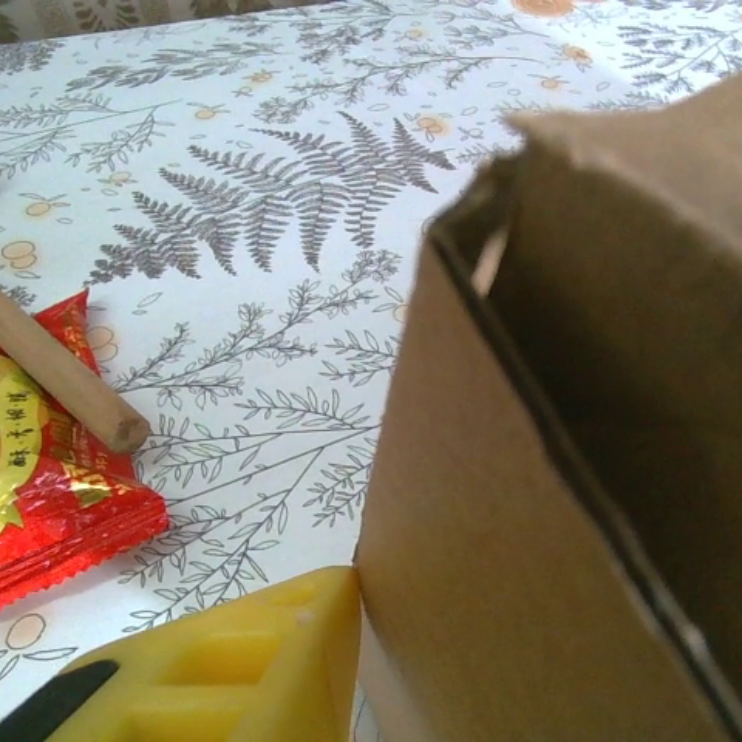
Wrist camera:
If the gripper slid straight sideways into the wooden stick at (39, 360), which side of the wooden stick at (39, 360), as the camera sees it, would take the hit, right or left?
right

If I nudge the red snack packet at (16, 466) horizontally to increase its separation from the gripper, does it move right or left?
left

